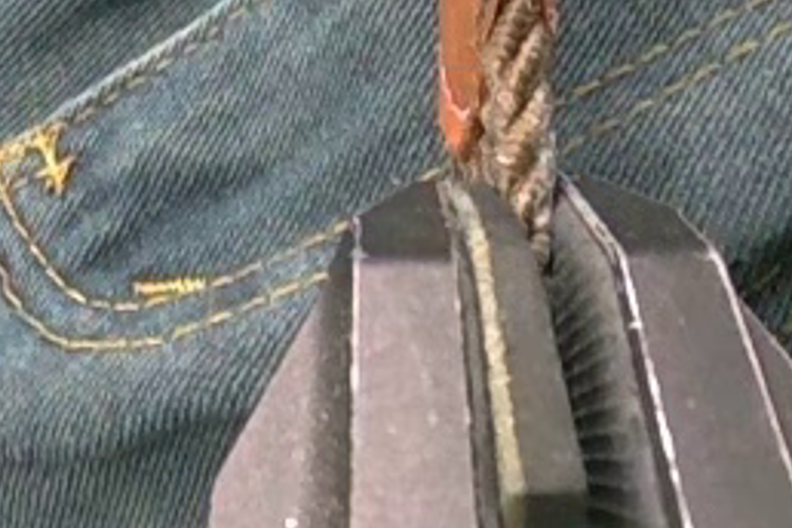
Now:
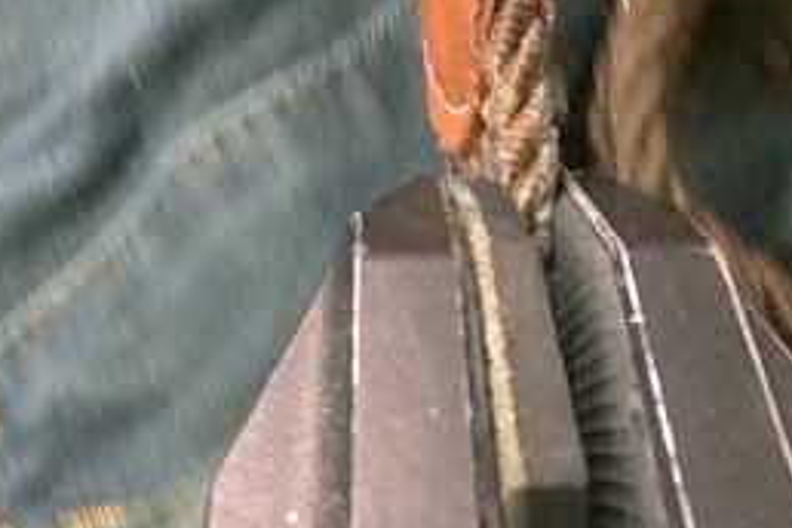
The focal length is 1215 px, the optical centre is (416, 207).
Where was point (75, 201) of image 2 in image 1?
out of view
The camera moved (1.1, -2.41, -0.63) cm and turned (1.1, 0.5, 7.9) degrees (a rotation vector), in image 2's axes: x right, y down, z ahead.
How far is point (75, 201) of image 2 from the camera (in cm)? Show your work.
Match in image 1: out of view, so can't triangulate
Depth ≈ 16.8 cm
